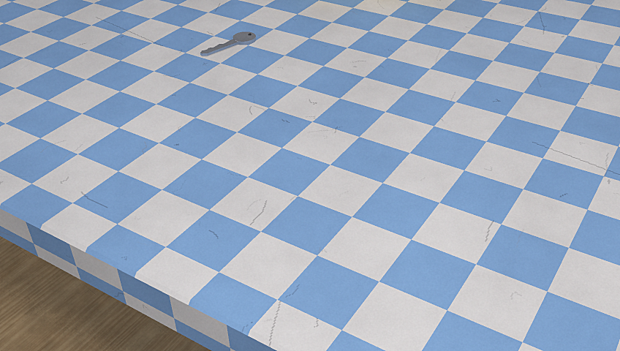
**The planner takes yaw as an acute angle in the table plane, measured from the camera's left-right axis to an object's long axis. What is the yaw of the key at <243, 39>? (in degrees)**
49°

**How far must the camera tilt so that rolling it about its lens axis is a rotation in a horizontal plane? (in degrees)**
53°

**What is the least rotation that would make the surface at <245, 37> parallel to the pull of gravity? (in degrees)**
88°

